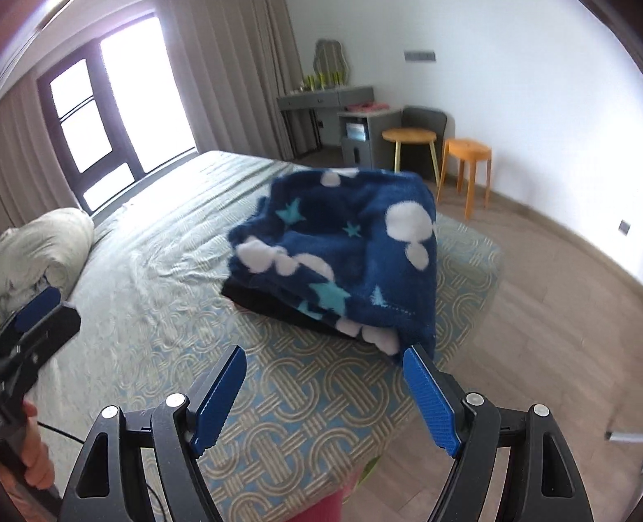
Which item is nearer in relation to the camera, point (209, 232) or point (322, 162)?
point (209, 232)

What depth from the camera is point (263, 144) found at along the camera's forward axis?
2504 millimetres

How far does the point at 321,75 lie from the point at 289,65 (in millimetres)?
452

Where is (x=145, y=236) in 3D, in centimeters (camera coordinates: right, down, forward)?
(-56.8, -9.1, 67.5)

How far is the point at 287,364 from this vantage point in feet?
0.980

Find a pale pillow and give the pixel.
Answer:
(39, 247)

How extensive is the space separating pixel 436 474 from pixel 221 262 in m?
0.866

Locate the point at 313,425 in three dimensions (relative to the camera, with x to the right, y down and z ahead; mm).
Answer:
(-10, 179, 236)

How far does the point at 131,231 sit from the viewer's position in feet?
2.420

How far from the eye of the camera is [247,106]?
2.131 m

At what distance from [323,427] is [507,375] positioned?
0.861 m

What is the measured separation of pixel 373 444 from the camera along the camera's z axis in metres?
0.216

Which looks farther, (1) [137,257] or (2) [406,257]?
(1) [137,257]

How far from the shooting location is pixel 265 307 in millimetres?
349

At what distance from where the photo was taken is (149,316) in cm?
41.4

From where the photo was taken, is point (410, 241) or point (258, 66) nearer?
point (410, 241)

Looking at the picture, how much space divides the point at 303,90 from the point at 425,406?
2.795 meters

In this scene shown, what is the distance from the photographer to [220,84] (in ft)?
6.009
